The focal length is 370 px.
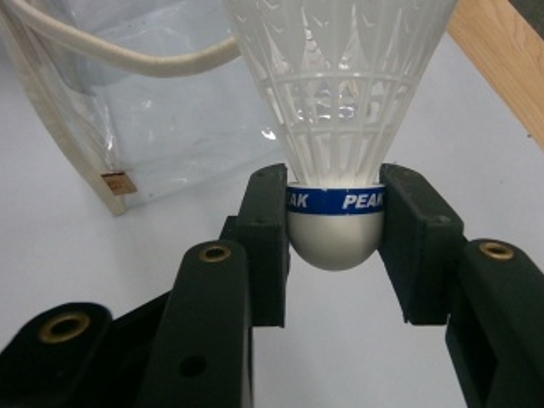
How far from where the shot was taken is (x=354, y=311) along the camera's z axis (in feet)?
0.956

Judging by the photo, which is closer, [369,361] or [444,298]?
[444,298]

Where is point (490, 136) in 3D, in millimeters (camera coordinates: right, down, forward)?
(202, -62, 323)

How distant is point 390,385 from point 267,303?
0.797 feet

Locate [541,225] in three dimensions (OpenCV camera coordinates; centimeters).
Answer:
(23.1, 1.8, 29.5)

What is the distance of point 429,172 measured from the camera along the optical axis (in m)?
0.319

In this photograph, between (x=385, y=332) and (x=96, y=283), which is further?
(x=96, y=283)

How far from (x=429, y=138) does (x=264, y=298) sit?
30.1 centimetres

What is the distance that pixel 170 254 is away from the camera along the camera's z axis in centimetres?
32.2

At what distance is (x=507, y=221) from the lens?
29.8 cm

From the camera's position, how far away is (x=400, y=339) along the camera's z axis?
28.1cm

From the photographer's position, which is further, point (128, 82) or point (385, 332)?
point (128, 82)

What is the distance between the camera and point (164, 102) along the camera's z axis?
1.211 feet

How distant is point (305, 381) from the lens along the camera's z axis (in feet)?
0.918

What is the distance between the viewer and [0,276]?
331mm

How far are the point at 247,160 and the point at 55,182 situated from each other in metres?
0.175

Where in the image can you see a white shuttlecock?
[339,102]

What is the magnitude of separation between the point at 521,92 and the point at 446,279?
38.0cm
